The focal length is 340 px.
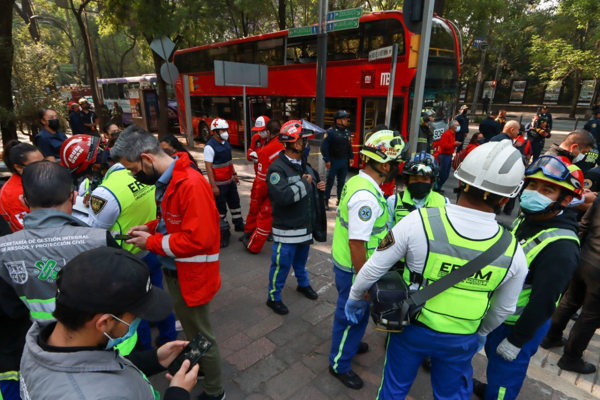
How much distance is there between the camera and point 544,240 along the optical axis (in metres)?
1.94

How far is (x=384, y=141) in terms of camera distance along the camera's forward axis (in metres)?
2.44

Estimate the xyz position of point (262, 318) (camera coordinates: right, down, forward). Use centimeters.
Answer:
(-39, 125, 357)

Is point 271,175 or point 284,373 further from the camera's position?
point 271,175

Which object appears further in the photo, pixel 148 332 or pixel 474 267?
pixel 148 332

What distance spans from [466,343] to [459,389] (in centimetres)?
35

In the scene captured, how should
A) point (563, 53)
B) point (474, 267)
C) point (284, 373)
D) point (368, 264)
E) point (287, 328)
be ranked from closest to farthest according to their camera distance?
1. point (474, 267)
2. point (368, 264)
3. point (284, 373)
4. point (287, 328)
5. point (563, 53)

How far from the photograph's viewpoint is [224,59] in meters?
13.3

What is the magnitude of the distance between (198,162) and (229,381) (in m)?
9.52

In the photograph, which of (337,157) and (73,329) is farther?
(337,157)

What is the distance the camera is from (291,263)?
3.67 m

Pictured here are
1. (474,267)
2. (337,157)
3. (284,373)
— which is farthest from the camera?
(337,157)

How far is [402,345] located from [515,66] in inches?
1432

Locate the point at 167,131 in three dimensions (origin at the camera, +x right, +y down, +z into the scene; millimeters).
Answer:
(-5885, -3048, 14969)

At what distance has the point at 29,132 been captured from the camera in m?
10.7

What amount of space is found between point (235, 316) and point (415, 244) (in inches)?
99.1

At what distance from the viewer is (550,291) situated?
1856mm

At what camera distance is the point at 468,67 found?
2941 centimetres

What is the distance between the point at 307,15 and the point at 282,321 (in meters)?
21.7

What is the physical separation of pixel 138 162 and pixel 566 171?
2.70 metres

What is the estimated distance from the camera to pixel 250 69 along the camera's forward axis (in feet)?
27.8

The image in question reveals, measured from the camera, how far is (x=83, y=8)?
1573cm

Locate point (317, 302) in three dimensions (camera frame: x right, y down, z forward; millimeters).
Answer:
(203, 1176, 3865)
